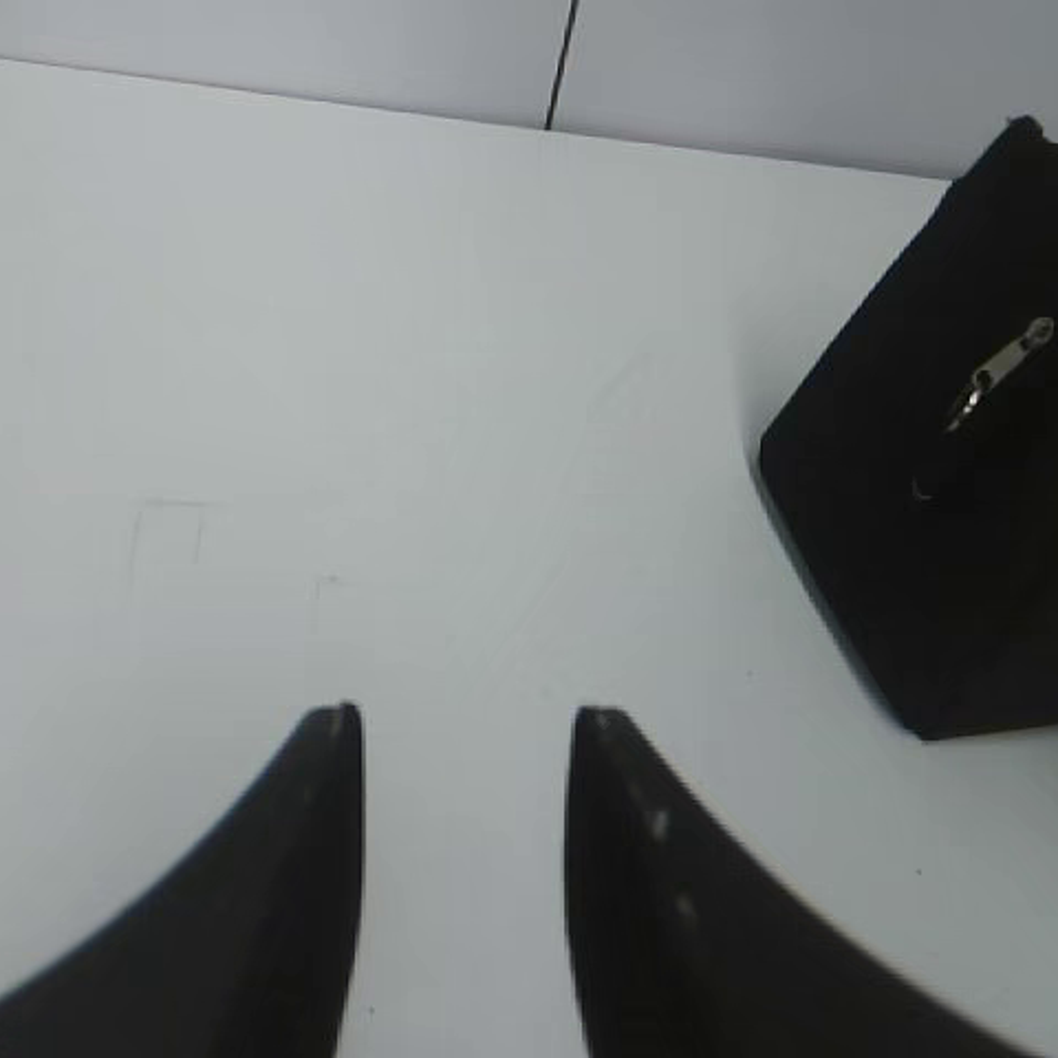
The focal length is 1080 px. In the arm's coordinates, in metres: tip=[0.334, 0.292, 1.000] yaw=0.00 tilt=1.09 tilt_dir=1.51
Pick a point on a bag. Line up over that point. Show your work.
Bag: pixel (957, 461)
Going straight down, the gripper lands: below the image
Gap right in the image ≈ 0.191 m
Gap up in the image ≈ 0.210 m
Image right, in the arm's axes = (cos(yaw), sin(yaw)) = (cos(0.00), sin(0.00)) = (1.000, 0.000)
Image up, in the arm's axes = (-sin(yaw), cos(yaw)) = (0.000, 1.000)
Move = gap right · image right + gap up · image up = 0.191 · (1.000, 0.000) + 0.210 · (0.000, 1.000) = (0.191, 0.210) m
Target = tip + move = (0.334, 0.292) + (0.191, 0.210) = (0.525, 0.502) m
Distance to move = √(0.191² + 0.210²) = 0.284 m
Lined up already (within 0.02 m)? 0.284 ≥ 0.02, so no
